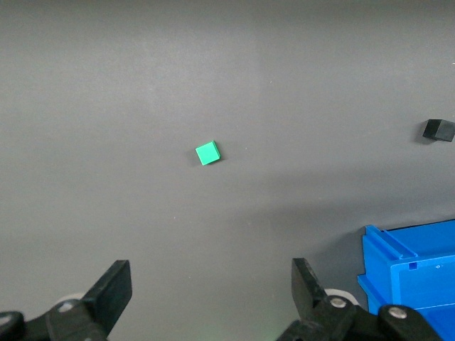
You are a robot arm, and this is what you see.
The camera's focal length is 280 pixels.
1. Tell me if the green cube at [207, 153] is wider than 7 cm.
no
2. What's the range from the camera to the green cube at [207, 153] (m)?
0.551 m
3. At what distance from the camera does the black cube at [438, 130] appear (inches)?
19.9 in
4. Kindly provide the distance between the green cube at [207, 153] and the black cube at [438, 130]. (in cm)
43.6 cm
